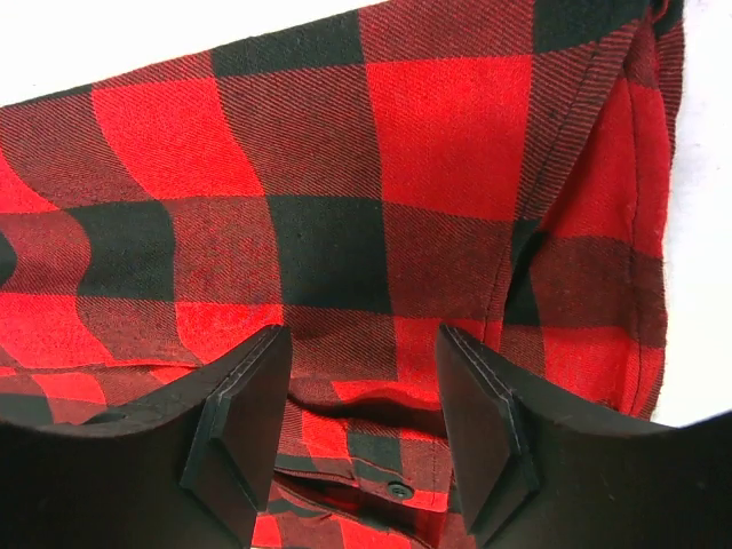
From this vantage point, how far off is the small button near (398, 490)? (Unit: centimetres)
19.5 centimeters

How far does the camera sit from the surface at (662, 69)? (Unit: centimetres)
10.1 centimeters

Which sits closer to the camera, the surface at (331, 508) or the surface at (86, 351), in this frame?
The surface at (86, 351)

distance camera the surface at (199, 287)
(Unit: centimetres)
15.8 centimeters

